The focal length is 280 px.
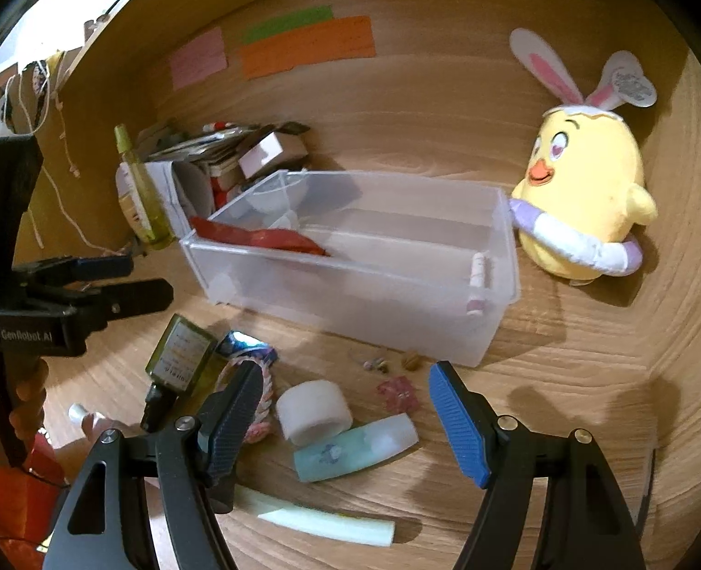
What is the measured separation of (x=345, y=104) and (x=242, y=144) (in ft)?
0.490

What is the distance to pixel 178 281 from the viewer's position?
31.2cm

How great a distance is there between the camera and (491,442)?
0.064m

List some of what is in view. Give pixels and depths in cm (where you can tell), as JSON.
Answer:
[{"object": "teal tube", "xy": [354, 444], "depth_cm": 14.1}, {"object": "pink braided bracelet", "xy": [263, 403]}, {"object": "clear plastic bin", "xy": [349, 306]}, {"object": "red envelope", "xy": [257, 235], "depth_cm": 25.6}, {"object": "yellow plush chick", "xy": [584, 196]}, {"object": "white tube", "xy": [478, 282]}]

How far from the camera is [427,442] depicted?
149 mm

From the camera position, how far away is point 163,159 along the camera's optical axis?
0.330 meters

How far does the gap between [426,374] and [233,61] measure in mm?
504

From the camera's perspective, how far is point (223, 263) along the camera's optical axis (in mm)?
214

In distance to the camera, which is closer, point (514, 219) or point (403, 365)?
point (403, 365)

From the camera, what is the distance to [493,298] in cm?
13.6

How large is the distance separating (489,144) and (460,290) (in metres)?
0.268

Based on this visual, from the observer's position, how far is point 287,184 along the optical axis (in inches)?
13.01

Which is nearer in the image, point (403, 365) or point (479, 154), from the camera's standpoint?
point (403, 365)

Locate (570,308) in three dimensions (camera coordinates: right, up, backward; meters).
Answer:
(0.209, -0.020, -0.210)

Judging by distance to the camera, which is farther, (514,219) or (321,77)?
(321,77)

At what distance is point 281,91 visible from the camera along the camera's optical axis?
0.343 meters

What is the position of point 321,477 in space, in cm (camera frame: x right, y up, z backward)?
(-1.6, -10.7, -13.1)

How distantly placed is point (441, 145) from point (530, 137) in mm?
122
